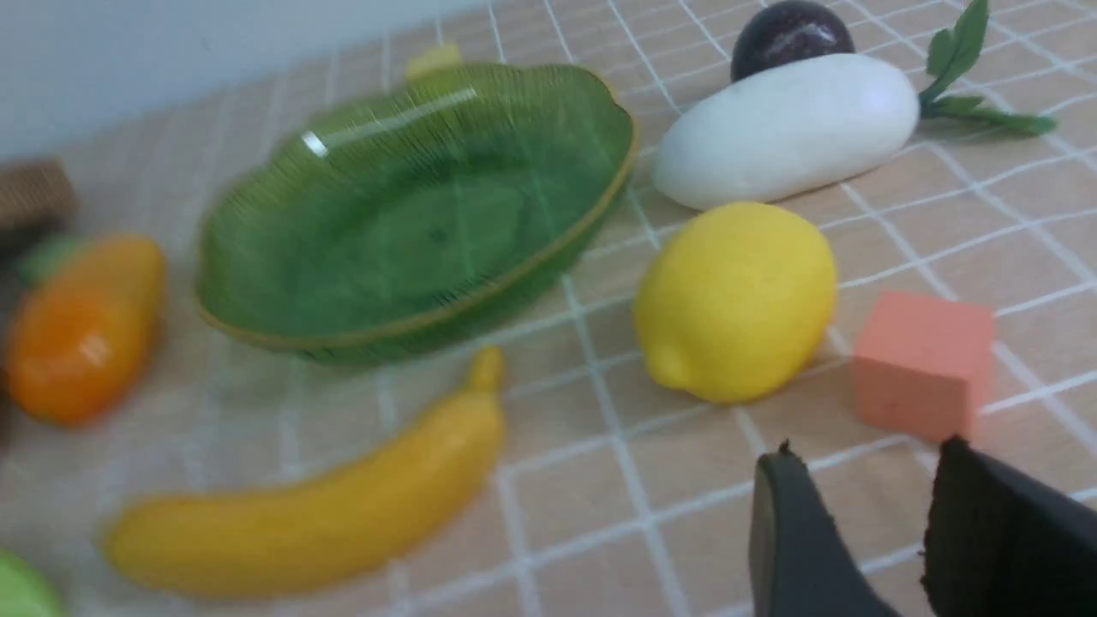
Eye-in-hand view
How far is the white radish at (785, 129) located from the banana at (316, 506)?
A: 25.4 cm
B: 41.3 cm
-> A
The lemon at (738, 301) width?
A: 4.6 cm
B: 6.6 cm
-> B
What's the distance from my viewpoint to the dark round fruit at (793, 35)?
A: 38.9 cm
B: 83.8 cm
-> A
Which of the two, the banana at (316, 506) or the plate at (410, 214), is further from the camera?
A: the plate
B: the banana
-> A
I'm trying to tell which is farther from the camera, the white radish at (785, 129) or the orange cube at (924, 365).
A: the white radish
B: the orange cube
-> A
